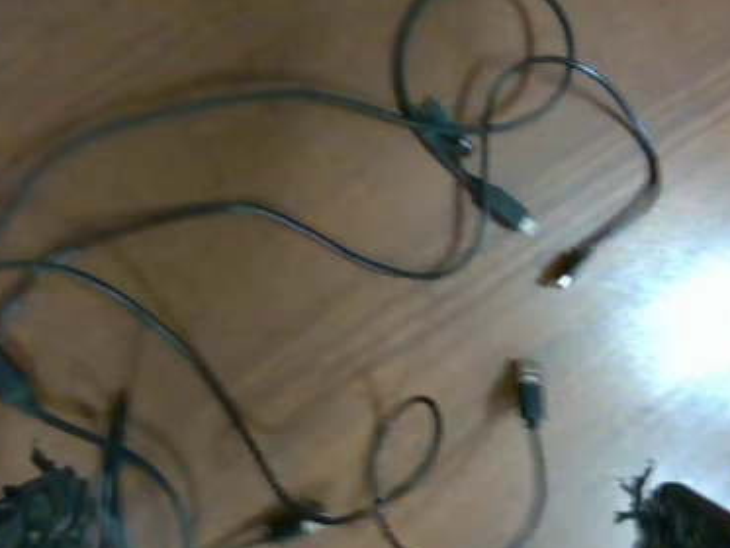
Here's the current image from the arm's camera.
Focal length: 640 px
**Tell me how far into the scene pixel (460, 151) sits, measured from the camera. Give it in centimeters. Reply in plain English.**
Pixel (460, 151) lies at roughly 32.6 centimeters from the camera.

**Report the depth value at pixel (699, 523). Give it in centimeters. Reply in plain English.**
The distance between the lens and pixel (699, 523) is 8.4 centimeters.

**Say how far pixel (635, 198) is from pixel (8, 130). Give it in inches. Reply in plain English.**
distance from pixel (635, 198) to pixel (8, 130) is roughly 12.3 inches

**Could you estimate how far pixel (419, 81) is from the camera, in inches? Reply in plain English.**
The estimated depth of pixel (419, 81) from the camera is 12.7 inches.

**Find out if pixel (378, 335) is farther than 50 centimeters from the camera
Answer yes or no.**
No

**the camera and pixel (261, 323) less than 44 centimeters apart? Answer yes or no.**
Yes

